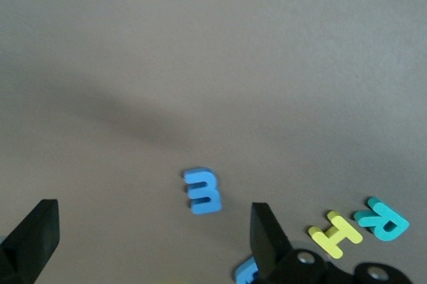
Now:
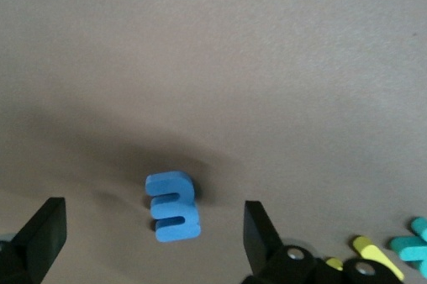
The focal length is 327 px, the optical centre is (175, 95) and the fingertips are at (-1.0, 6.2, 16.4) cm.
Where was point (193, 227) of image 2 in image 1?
[216, 204]
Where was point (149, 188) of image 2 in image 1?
[187, 179]
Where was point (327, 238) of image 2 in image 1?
[308, 212]
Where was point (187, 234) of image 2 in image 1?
[212, 208]
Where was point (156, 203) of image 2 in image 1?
[192, 189]
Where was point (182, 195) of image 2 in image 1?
[209, 183]
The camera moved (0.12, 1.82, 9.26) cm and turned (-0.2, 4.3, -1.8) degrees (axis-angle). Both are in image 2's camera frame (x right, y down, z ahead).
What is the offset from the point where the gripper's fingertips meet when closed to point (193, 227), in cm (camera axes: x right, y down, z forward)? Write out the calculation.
Match in image 1: (216, 204)
Lens distortion: small
Corrected for the turn = (216, 204) rotated by (0.2, -4.3, 1.8) degrees = (188, 203)
Parallax in y = 203 - 227 = -24 px
Pixels from centre = 203 - 95 = 108 px
Depth = (focal length * move down - pixels from centre * move ahead) / parallax = (327 * 1.82 - 108 * 9.26) / (-24) = (595.14 - 1000.08) / (-24) = -404.94 / (-24) = 16.9 cm
Right of the camera = (x - centre x) * depth / focal length = (193 - 175) * 16.9 / 327 = 0.9 cm
Down from the camera = (y - centre y) * depth / focal length = (227 - 95) * 16.9 / 327 = 6.8 cm
From the fingertips = (right, down, depth) - fingertips = (0.9, 6.8, 16.9) - (-1.0, 6.2, 16.4) = (1.9, 0.6, 0.5) cm
Would the fingertips close on that exact spot? yes
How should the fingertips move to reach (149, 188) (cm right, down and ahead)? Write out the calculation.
Match in image 1: (187, 179)
Lens distortion: small
Corrected for the turn = (187, 179) rotated by (0.2, -4.3, 1.8) degrees = (160, 178)
Parallax in x = 160 - 149 = 11 px
Pixels from centre = 160 - 175 = -15 px
Depth = (focal length * move right - pixels from centre * move ahead) / parallax = (327 * 0.12 - (-15) * 9.26) / 11 = (39.24 - (-138.9)) / 11 = 178.14 / 11 = 16.2 cm
Right of the camera = (x - centre x) * depth / focal length = (149 - 175) * 16.2 / 327 = -1.3 cm
Down from the camera = (y - centre y) * depth / focal length = (188 - 95) * 16.2 / 327 = 4.6 cm
From the fingertips = (right, down, depth) - fingertips = (-1.3, 4.6, 16.2) - (-1.0, 6.2, 16.4) = (-0.3, -1.6, -0.2) cm
Would the fingertips close on that exact spot? maybe
